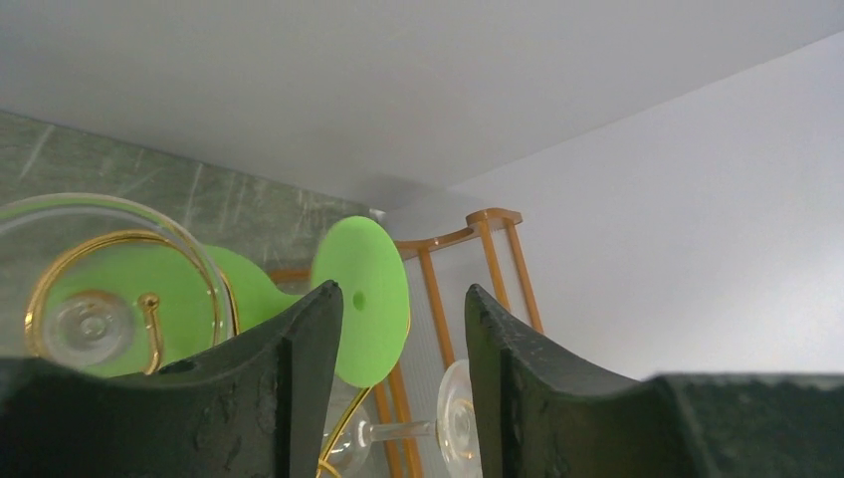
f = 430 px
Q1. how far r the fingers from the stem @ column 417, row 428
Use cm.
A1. 13.4

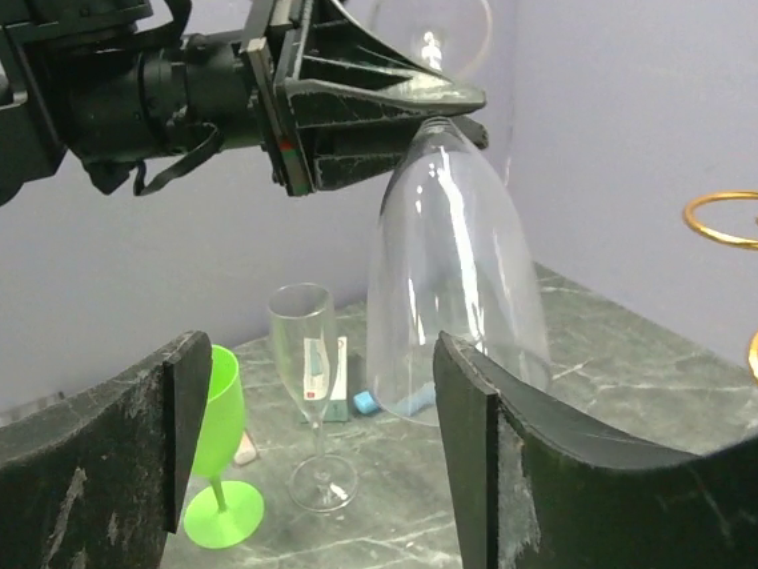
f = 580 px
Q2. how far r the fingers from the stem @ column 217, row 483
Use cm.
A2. 41.3

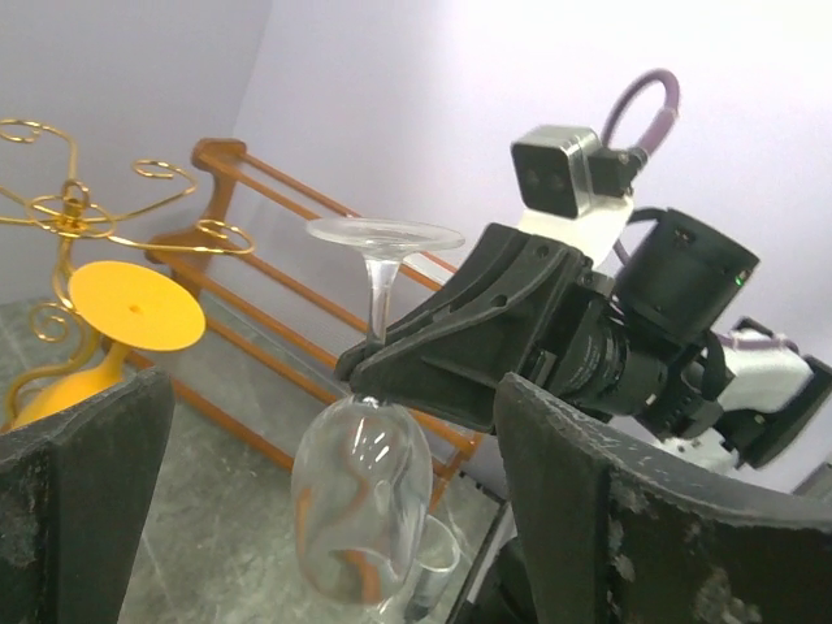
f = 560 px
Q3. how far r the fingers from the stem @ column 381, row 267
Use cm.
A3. 10.1

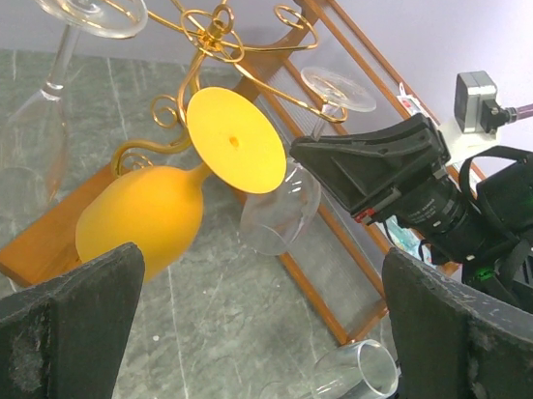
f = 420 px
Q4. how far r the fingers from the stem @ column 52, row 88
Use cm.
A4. 21.6

